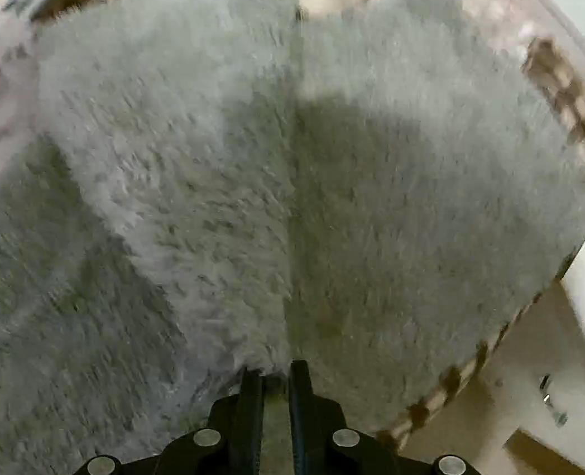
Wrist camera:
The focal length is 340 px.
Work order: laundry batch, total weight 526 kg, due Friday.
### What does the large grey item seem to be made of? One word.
Fabric

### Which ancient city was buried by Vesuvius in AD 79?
Pompeii

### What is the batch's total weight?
The total weight of the batch is 526 kg.

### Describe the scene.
A fuzzy grey cloth fills most of the view, with a fold running down the middle. Dark gripper fingers reach in from the bottom edge. A pale surface and a brown-and-cream patterned edge show on the right.

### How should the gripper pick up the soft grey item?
Pinch a fold and lift gently.

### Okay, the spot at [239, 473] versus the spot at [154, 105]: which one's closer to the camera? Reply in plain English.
Of the spot at [239, 473] and the spot at [154, 105], nearest the camera position is the spot at [239, 473].

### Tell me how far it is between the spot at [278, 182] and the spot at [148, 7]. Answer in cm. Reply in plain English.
Taking depth into account, the spot at [278, 182] and the spot at [148, 7] are 20.2 cm apart.

